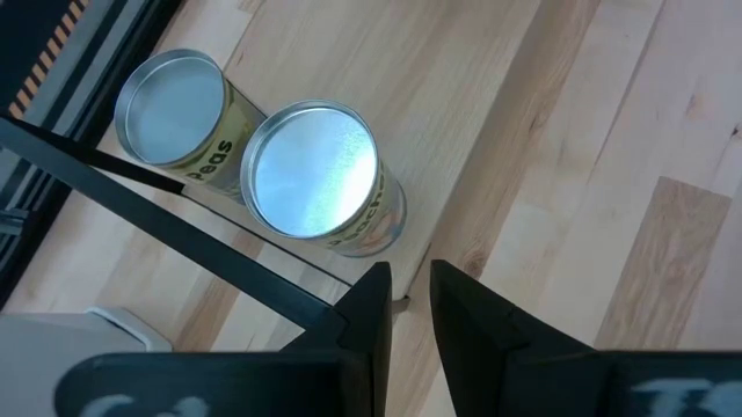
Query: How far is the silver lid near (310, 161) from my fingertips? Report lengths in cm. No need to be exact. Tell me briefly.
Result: The fingertips are 9 centimeters from the silver lid near (310, 161).
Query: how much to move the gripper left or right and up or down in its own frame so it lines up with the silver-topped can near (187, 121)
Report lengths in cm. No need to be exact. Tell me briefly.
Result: Go 11 centimeters left and 3 centimeters up.
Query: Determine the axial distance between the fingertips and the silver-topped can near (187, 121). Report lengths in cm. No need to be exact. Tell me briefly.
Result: 11 centimeters forward.
